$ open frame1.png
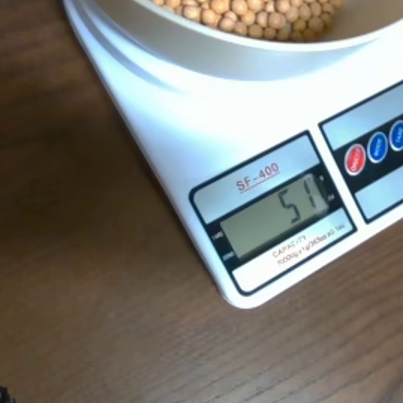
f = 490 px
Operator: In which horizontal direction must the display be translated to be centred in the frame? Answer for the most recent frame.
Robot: left
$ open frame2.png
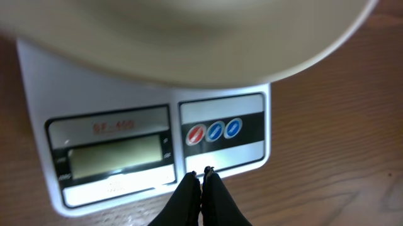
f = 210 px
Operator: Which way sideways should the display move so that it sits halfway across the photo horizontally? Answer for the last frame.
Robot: right
